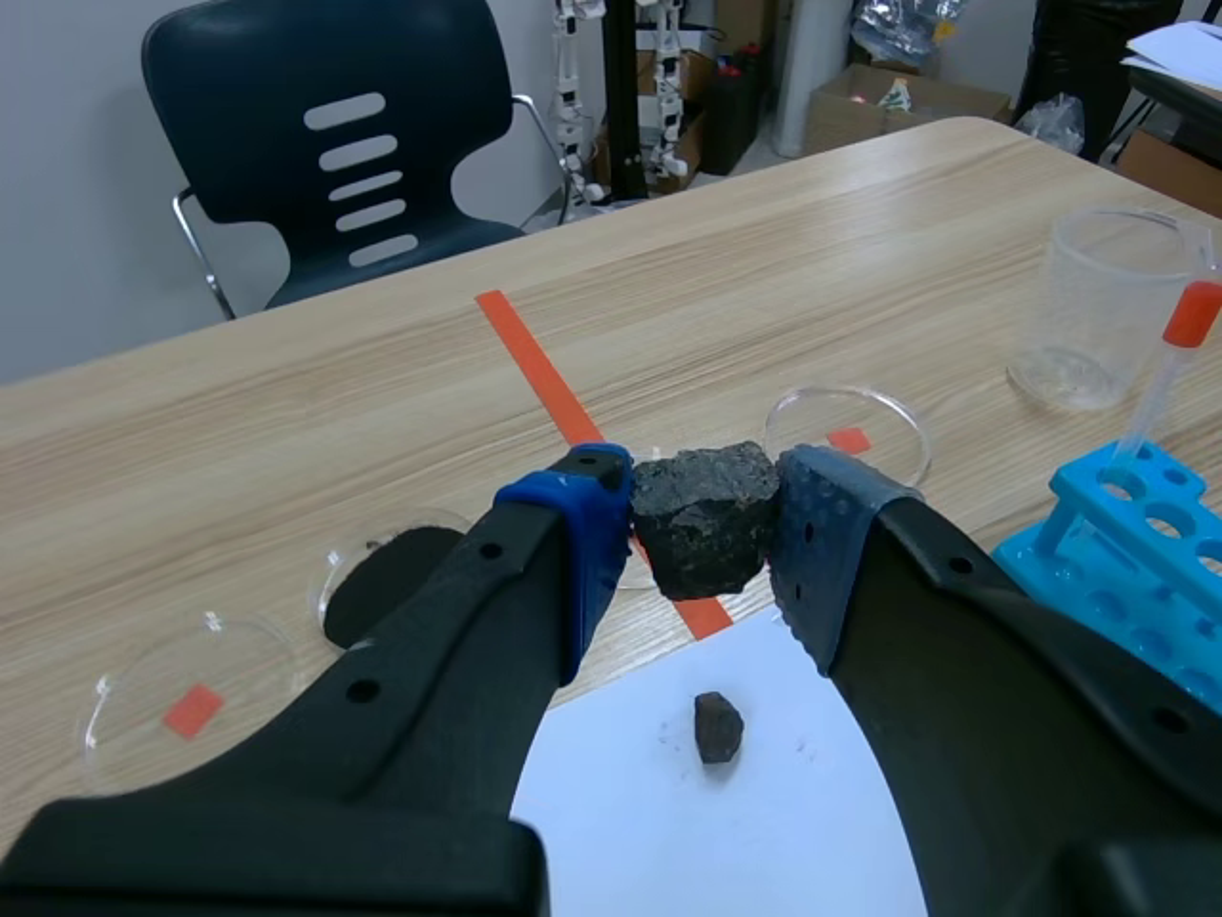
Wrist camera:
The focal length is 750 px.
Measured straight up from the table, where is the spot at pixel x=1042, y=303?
It's 56 mm up.

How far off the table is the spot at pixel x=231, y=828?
Its height is 251 mm.

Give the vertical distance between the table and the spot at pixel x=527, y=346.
Its height is 0 mm.

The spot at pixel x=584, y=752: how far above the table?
It's 0 mm up.

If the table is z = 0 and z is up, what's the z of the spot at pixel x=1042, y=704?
It's 229 mm up.

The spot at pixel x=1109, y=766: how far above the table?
It's 233 mm up.

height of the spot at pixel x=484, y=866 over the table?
Its height is 250 mm.

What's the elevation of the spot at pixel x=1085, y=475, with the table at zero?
Its height is 73 mm.

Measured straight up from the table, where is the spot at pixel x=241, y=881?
It's 252 mm up.

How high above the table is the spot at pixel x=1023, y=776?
It's 220 mm up.

